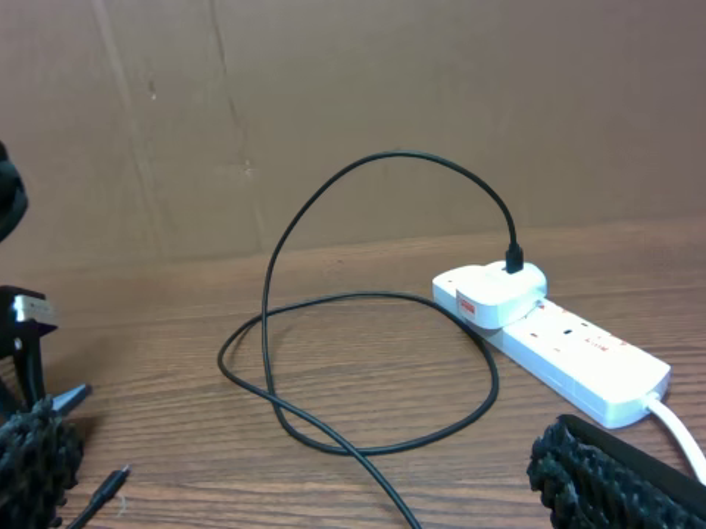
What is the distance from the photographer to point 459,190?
1.965 feet

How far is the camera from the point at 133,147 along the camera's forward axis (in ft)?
1.97

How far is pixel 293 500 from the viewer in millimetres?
296

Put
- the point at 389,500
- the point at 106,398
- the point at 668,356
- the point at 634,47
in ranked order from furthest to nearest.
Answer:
1. the point at 634,47
2. the point at 106,398
3. the point at 668,356
4. the point at 389,500

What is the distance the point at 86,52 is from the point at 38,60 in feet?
0.22

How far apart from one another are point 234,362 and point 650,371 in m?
0.32

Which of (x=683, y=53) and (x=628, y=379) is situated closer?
(x=628, y=379)

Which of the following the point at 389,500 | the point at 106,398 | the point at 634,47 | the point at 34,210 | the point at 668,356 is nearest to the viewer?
the point at 389,500

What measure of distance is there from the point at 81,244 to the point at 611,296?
66.7cm

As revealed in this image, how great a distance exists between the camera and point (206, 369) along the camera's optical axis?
0.43 metres

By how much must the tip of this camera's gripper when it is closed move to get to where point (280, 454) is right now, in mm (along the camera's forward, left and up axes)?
(235, 43, -98)

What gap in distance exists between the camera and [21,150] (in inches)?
23.93

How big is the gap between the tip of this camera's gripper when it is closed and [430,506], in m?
0.22

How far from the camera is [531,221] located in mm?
610

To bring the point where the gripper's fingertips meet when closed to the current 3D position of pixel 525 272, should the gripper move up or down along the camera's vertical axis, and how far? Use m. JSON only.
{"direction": "up", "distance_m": 0.028}

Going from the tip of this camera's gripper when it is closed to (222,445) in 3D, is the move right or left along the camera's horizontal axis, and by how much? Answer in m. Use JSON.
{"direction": "left", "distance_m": 0.088}

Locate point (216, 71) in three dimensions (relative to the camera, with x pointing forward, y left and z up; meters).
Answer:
(0.554, 0.162, 0.230)

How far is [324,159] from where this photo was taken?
1.943 ft

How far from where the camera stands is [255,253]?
65.1 cm

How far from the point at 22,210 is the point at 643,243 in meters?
0.60

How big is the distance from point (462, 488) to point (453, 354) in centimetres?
12.9

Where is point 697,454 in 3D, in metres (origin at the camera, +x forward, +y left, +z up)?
(0.276, -0.189, -0.105)

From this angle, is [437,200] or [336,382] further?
[437,200]

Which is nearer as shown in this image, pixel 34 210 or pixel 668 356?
pixel 668 356

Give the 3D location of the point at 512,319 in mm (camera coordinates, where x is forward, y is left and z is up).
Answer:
(386, -125, -43)

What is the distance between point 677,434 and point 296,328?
30.5cm

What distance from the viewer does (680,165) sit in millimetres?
571
